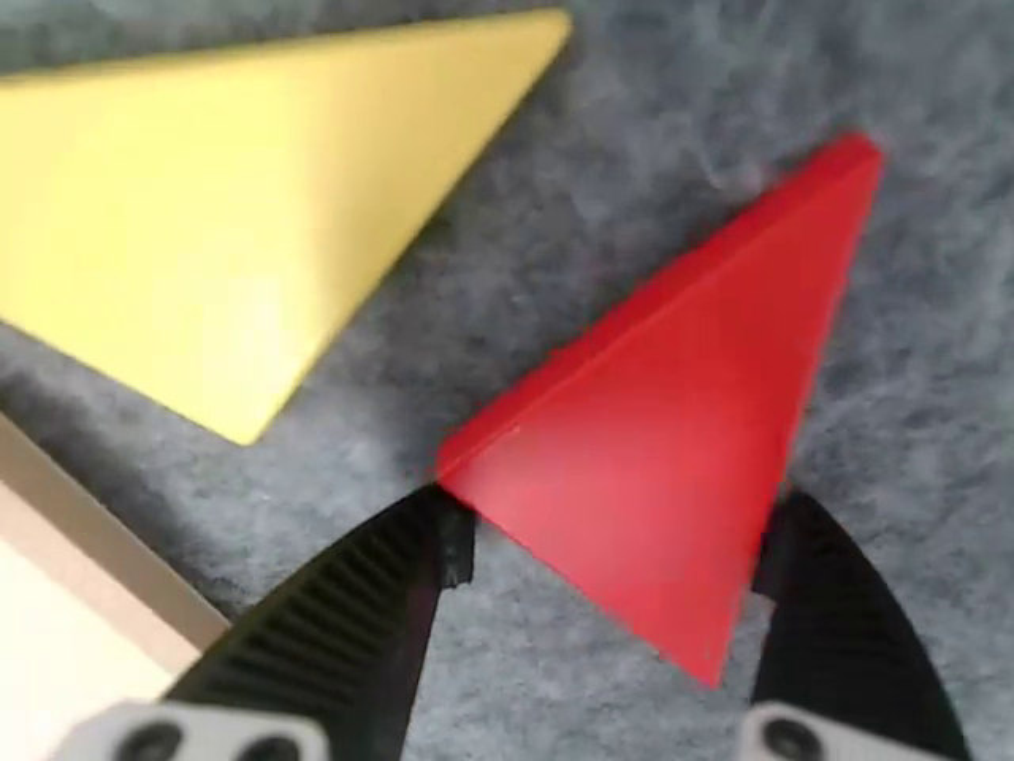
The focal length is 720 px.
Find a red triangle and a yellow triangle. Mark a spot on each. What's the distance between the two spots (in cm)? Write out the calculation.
Red triangle: at (631, 458), depth: about 10.1 cm
Yellow triangle: at (206, 206), depth: about 8.3 cm
Offset across the image: about 6.1 cm
Depth offset = 10.1 - 8.3 = 1.8 cm
Distance = sqrt(offset across the image^2 + depth offset^2) = sqrt(6.1^2 + 1.8^2) = 6.4 cm
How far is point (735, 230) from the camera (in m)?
0.087
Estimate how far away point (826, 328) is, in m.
0.089
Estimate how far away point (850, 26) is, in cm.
7.7
